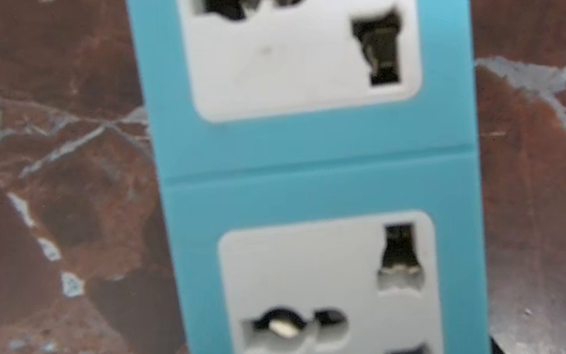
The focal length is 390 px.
1. Which is more close to camera, pixel (64, 287) or pixel (506, 86)?
pixel (506, 86)
2. From where this photo was taken, how far away is the small blue power strip seen at (286, 159), in centimeters?
6.0
3. Is pixel (29, 42) less than 20 centimeters away from where the picture was taken? (Y/N)
Y.
4. Work out how far pixel (268, 243) is from the camera's viewpoint. In centimeters, please.
6.4
5. camera to pixel (380, 324) distance pls
In centimeters, please.
6.3
